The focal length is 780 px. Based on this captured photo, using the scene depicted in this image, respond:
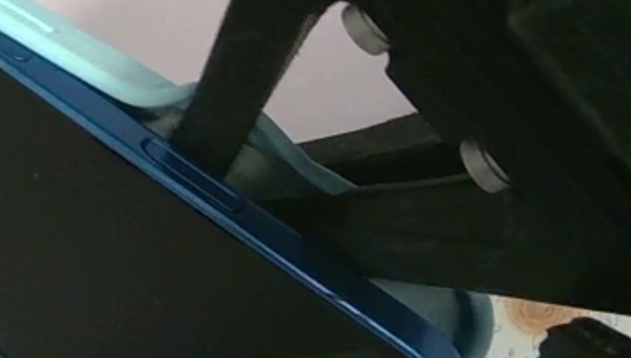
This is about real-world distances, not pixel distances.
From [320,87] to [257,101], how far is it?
0.44 metres

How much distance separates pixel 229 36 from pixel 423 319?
0.05 m

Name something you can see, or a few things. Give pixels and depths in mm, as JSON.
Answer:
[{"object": "phone", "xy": [53, 231], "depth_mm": 129}]

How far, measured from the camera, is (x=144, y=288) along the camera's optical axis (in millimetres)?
128

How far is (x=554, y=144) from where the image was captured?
8.5 cm

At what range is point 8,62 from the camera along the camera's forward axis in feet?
0.38

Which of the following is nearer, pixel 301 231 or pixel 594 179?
pixel 594 179

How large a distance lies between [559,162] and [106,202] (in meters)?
0.07

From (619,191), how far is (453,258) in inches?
1.06

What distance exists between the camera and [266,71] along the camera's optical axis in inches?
3.93

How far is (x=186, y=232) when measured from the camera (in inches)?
4.68

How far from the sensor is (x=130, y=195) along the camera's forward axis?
4.70 inches

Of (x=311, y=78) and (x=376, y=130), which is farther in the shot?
(x=311, y=78)

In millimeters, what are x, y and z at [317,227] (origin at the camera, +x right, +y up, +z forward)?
(0, -7, 121)

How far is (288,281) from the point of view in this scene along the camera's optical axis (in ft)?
0.38

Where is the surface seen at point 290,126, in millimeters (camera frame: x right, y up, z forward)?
(-18, 36, 535)

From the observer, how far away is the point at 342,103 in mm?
556

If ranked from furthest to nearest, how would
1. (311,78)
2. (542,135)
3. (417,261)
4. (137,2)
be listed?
(311,78)
(137,2)
(417,261)
(542,135)
